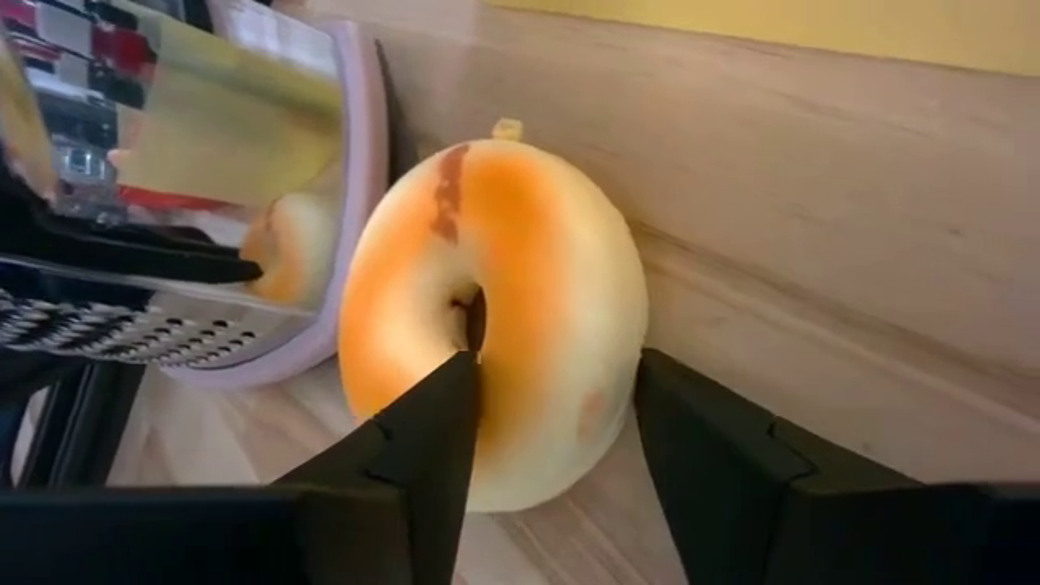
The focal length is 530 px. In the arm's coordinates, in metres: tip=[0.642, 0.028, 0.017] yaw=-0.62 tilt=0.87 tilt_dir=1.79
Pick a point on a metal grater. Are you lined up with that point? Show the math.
Metal grater: pixel (179, 197)
Where the gripper would land if lowered straight down: (570, 377)
Error right in the image ~ -0.091 m
Error up in the image ~ 0.047 m
Image right, in the arm's axes = (cos(yaw), sin(yaw)) = (cos(-0.62), sin(-0.62)) = (0.814, -0.581)
Image up, in the arm's axes = (-sin(yaw), cos(yaw)) = (0.581, 0.814)
Move = error right * image right + error up * image up = -0.091 * (0.814, -0.581) + 0.047 * (0.581, 0.814) = (-0.047, 0.091) m
New position = tip + move = (0.642, 0.028) + (-0.047, 0.091) = (0.595, 0.119) m
Distance to move = sqrt((-0.047)**2 + 0.091**2) = 0.102 m
Lined up (within 0.02 m)? 0.102 >= 0.02, so no
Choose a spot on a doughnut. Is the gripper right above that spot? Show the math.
Doughnut: pixel (496, 317)
Where the gripper would land if lowered straight down: (570, 377)
Error right in the image ~ -0.007 m
Error up in the image ~ 0.012 m
Image right, in the arm's axes = (cos(yaw), sin(yaw)) = (cos(-0.62), sin(-0.62)) = (0.814, -0.581)
Image up, in the arm's axes = (-sin(yaw), cos(yaw)) = (0.581, 0.814)
Move = error right * image right + error up * image up = -0.007 * (0.814, -0.581) + 0.012 * (0.581, 0.814) = (0.001, 0.014) m
New position = tip + move = (0.642, 0.028) + (0.001, 0.014) = (0.643, 0.042) m
Distance to move = sqrt(0.001**2 + 0.014**2) = 0.014 m
Lined up (within 0.02 m)? 0.014 < 0.02, so yes
